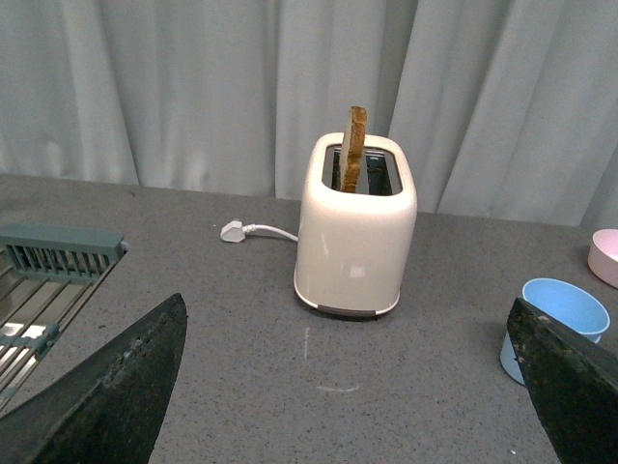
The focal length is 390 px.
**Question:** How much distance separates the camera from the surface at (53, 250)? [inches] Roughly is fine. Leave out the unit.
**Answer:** 23

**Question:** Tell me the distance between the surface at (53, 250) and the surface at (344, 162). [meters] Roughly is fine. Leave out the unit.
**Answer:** 0.47

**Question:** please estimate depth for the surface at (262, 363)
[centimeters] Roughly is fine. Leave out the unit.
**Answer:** 42

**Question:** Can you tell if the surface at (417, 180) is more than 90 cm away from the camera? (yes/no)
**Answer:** No.

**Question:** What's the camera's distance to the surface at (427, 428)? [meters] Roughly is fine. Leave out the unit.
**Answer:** 0.37

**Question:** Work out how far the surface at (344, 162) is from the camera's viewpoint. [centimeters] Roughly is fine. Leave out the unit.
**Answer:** 43

